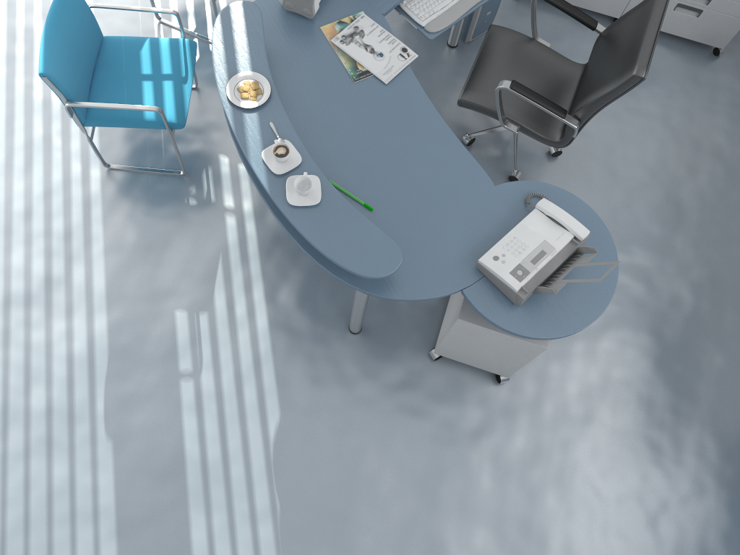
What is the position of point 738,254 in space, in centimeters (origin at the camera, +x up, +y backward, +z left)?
(12, -327, -188)

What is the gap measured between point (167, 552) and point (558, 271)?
189 centimetres

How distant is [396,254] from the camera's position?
2140 millimetres

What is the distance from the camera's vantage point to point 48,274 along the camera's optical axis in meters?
2.95

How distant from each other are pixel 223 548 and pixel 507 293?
1.55 meters

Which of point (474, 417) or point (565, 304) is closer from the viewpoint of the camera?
point (565, 304)

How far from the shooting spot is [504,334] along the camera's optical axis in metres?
2.39

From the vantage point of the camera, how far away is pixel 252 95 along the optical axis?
90.6 inches

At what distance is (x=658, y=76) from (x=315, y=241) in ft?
8.40

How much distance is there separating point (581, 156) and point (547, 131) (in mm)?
532

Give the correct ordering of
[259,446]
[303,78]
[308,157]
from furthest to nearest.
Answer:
[259,446], [303,78], [308,157]

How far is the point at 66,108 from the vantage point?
2.67m

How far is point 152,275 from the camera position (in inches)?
118

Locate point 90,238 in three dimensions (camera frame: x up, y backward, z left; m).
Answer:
(0.19, -3.03, 1.32)

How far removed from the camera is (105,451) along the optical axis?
2702mm

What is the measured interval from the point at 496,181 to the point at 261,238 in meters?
1.24

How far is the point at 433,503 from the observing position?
2729 millimetres

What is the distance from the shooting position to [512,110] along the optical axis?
116 inches

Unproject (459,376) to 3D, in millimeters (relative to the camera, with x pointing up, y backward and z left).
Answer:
(-451, -2932, -408)

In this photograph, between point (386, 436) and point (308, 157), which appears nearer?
point (308, 157)

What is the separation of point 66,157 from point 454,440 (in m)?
2.31

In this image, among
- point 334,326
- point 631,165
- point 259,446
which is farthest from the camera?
point 631,165
